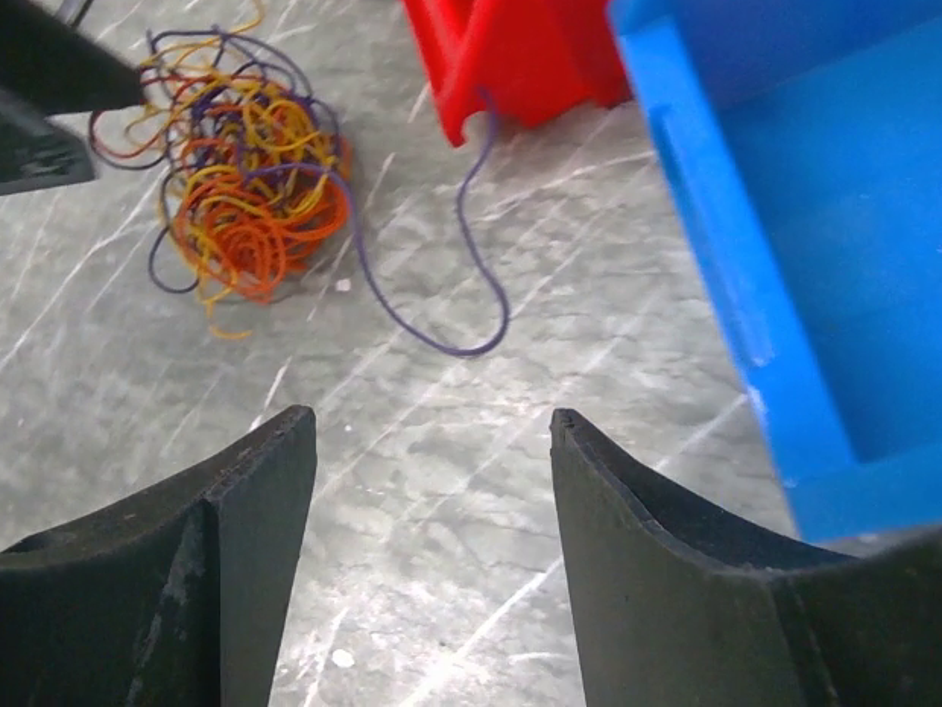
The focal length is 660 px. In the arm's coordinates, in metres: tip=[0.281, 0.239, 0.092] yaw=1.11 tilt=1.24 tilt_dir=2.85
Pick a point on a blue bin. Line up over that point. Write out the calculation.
Blue bin: at (866, 105)
Where the gripper would land: (547, 468)
Gap right in the picture: about 0.110 m
Gap up in the picture: about 0.104 m
Picture right, in the arm's axes = (cos(yaw), sin(yaw)) = (cos(1.11), sin(1.11)) = (0.445, 0.896)
Picture up, in the arm's axes = (-sin(yaw), cos(yaw)) = (-0.896, 0.445)
Move = gap right * picture right + gap up * picture up = 0.110 * (0.445, 0.896) + 0.104 * (-0.896, 0.445) = (-0.044, 0.145) m
Target = tip + move = (0.281, 0.239) + (-0.044, 0.145) = (0.237, 0.384) m
Distance to move = sqrt((-0.044)^2 + 0.145^2) = 0.152 m
Lined up before the move (within 0.02 m)? 0.152 >= 0.02, so no
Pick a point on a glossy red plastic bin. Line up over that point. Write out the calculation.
Glossy red plastic bin: at (512, 31)
Where the gripper would land: (547, 468)
Gap right in the picture: about 0.015 m (measured parallel to the ground, though from here the point appears left of the landing spot)
Gap up in the picture: about 0.122 m
Picture right, in the arm's axes = (cos(yaw), sin(yaw)) = (cos(1.11), sin(1.11)) = (0.445, 0.896)
Picture up, in the arm's axes = (-sin(yaw), cos(yaw)) = (-0.896, 0.445)
Move = gap right * picture right + gap up * picture up = 0.015 * (0.445, 0.896) + 0.122 * (-0.896, 0.445) = (-0.103, 0.068) m
Target = tip + move = (0.281, 0.239) + (-0.103, 0.068) = (0.178, 0.307) m
Distance to move = sqrt((-0.103)^2 + 0.068^2) = 0.123 m
Lined up before the move (within 0.02 m)? 0.123 >= 0.02, so no
